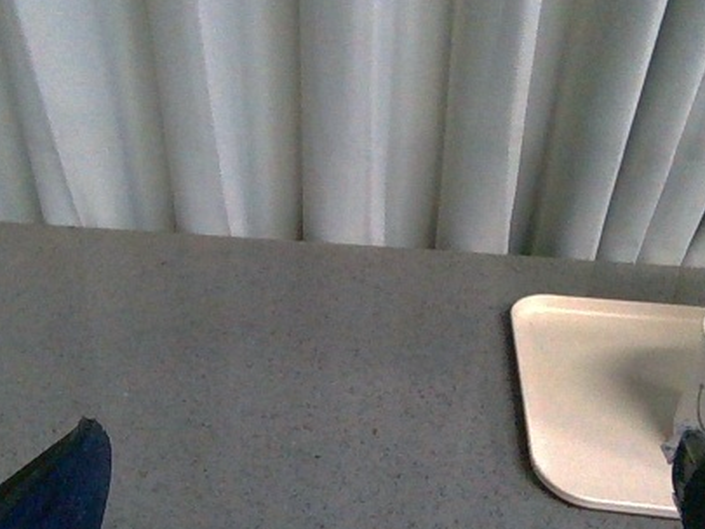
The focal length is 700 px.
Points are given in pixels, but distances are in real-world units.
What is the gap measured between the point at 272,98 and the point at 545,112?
0.246 m

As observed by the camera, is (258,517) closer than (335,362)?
Yes

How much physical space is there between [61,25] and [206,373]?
33.5cm

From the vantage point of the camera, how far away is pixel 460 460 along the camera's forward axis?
0.425 metres

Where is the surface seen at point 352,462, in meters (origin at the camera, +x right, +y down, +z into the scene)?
(0.000, 0.121, 0.419)

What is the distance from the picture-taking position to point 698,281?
640 millimetres

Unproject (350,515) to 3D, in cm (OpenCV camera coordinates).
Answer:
(-0.1, 14.0, 38.2)

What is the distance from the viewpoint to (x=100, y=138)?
2.173 ft

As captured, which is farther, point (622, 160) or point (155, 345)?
point (622, 160)

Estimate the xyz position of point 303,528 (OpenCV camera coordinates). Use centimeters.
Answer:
(-2.7, 14.4, 37.3)

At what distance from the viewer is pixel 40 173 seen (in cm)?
66.7

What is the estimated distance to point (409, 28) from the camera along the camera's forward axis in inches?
23.50

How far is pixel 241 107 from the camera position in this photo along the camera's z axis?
64.3 centimetres

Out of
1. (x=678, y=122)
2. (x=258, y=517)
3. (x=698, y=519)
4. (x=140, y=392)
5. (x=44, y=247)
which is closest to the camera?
(x=698, y=519)

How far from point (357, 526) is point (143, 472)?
5.22 inches

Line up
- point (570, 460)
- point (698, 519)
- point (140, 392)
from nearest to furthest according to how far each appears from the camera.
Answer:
point (698, 519), point (570, 460), point (140, 392)

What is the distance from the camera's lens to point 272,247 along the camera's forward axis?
686mm

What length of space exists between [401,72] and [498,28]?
92 mm

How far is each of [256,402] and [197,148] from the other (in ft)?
0.917

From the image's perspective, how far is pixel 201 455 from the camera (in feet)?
1.378

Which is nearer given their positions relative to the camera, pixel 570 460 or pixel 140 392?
pixel 570 460

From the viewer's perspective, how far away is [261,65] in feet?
2.069

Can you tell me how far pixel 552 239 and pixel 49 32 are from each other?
490 millimetres
